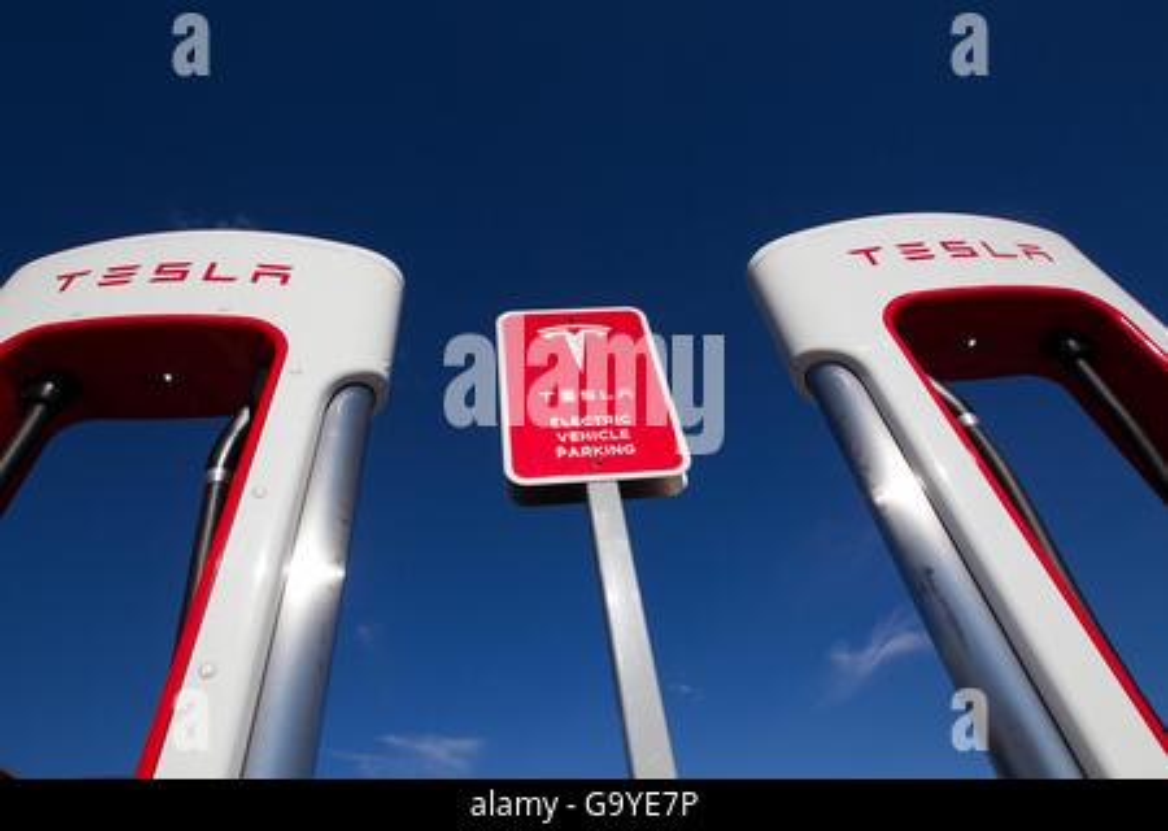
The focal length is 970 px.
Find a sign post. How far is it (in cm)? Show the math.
Position in the image: (598, 458)
Opposite edges: (567, 312), (660, 775)
Size in the image = √((660 - 567)² + (775 - 312)²) = 472 px
Physical size ≈ 74.1 cm
Distance = focal length × physical size / size in the image = 970 × 74.1 / 472 = 152.3 cm
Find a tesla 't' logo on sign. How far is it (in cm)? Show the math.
Position in the image: (574, 338)
Opposite edges: (535, 331), (606, 336)
Size in the image = √((606 - 535)² + (336 - 331)²) = 71 px
Physical size ≈ 12.4 cm
Distance = focal length × physical size / size in the image = 970 × 12.4 / 71 = 169.4 cm
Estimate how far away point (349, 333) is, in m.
1.782
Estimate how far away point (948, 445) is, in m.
1.611
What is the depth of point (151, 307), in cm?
185.6
